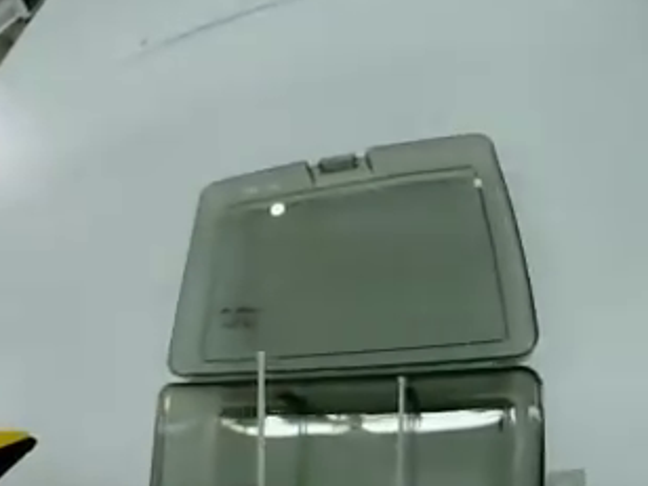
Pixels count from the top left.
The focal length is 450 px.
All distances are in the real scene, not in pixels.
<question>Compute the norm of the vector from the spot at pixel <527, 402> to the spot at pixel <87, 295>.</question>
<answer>0.289 meters</answer>
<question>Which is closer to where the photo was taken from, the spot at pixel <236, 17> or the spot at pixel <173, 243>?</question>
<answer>the spot at pixel <173, 243></answer>
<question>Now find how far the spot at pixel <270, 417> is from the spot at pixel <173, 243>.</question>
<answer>0.139 meters</answer>
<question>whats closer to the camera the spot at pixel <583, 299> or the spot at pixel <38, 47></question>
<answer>the spot at pixel <583, 299></answer>
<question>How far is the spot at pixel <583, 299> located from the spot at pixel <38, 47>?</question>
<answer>0.875 meters</answer>
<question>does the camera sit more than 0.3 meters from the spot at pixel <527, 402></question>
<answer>no</answer>
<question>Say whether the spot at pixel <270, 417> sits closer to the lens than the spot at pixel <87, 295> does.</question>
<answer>yes</answer>
